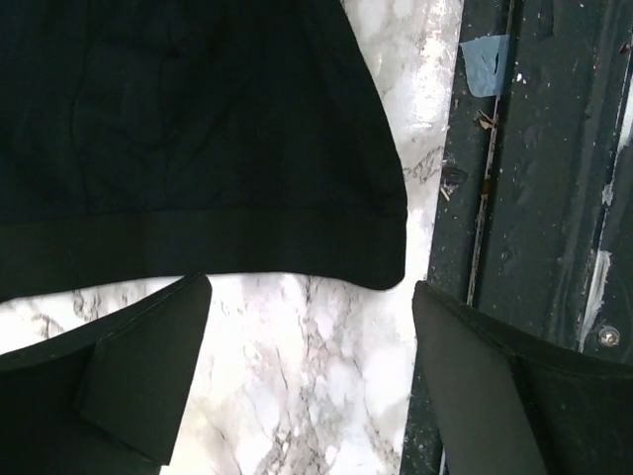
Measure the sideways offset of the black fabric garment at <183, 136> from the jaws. 6.5 cm to the left, more or less.
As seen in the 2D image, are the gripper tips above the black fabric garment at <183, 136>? No.
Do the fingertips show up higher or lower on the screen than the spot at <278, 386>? The fingertips are higher in the photo.
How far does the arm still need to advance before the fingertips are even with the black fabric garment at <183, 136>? About 9.3 cm.
